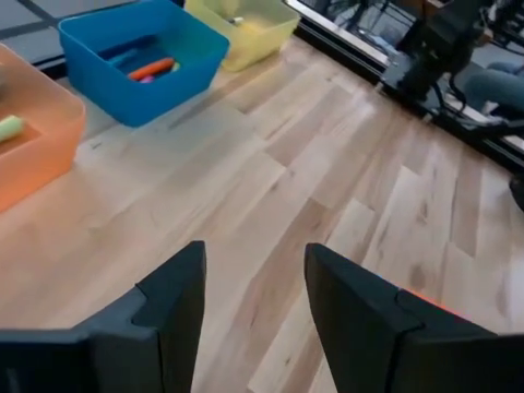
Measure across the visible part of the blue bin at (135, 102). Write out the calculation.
True span ≈ 20.7 cm
Edge pixels: (70, 80), (227, 41)
Apparent span = √((227 - 70)² + (80 - 41)²) = 162 px
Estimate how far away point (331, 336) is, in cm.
8.7
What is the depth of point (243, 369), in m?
0.278
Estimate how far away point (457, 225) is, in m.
0.494
